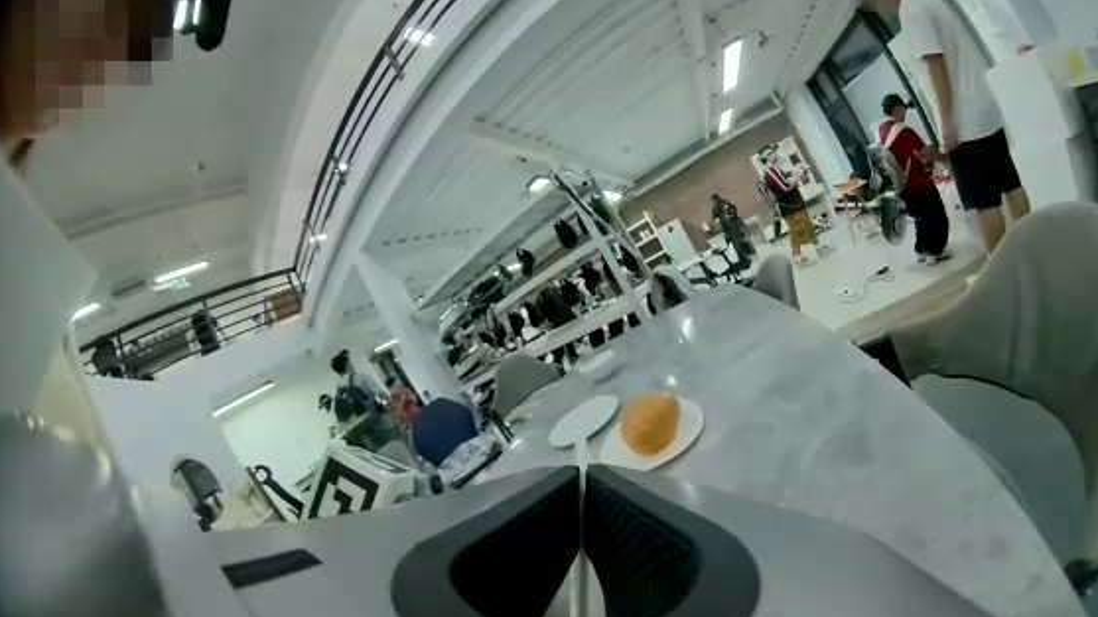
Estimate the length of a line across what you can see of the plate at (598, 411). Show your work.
Actual span ≈ 15.6 cm
Opposite edges: (551, 440), (617, 402)
Span in pixels = √((617 − 551)² + (440 − 402)²) = 76 px
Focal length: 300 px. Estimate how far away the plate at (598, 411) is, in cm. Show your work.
Distance = focal length × actual span / span in pixels = 300 × 15.6 / 76 = 61.6 cm
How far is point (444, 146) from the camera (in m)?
1.91
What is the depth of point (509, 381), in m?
1.85
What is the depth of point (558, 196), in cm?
192.3
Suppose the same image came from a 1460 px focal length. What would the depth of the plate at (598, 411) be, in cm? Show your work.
Distance = focal length × actual span / span in pixels = 1460 × 15.6 / 76 = 299.7 cm
